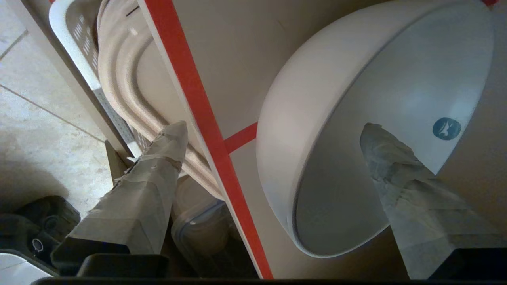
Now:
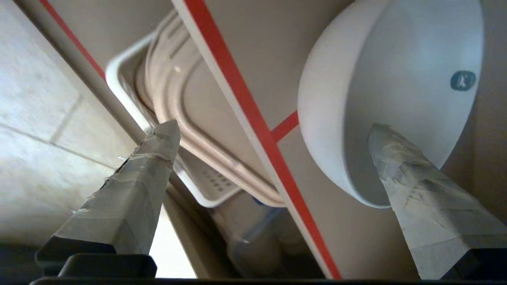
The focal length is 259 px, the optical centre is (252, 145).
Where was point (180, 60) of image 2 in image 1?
[137, 21]
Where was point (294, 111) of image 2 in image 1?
[254, 123]
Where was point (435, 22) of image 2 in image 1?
[437, 58]
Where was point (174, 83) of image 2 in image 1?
[127, 49]
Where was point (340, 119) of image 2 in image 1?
[297, 171]
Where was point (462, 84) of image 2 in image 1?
[445, 133]
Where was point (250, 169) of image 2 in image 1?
[204, 160]
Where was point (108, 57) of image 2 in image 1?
out of view
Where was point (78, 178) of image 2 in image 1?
[15, 121]
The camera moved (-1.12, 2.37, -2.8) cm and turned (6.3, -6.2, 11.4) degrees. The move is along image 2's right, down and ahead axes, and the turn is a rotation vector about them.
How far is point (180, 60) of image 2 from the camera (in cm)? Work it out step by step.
Match in image 1: (137, 21)
Lens distortion: small
With the camera's turn undone = (137, 21) rotated by (-6.3, 6.2, -11.4) degrees = (155, 79)
Shift in x = 155 - 180 = -25 px
Pixels from centre = 155 - 252 = -97 px
Depth = (focal length * move right - pixels from centre * move ahead) / shift = (259 * (-1.12) - (-97) * (-2.8)) / (-25) = (-290.08 - 271.6) / (-25) = -561.68 / (-25) = 22.5 cm
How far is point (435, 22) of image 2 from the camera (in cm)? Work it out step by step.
Match in image 1: (437, 58)
Lens distortion: small
With the camera's turn undone = (437, 58) rotated by (-6.3, 6.2, -11.4) degrees = (454, 44)
Shift in y = 44 - 22 = 22 px
Pixels from centre = 44 - 145 = -101 px
Depth = (focal length * move down - pixels from centre * move ahead) / shift = (259 * 2.37 - (-101) * (-2.8)) / 22 = (613.83 - 282.8) / 22 = 331.03 / 22 = 15.0 cm
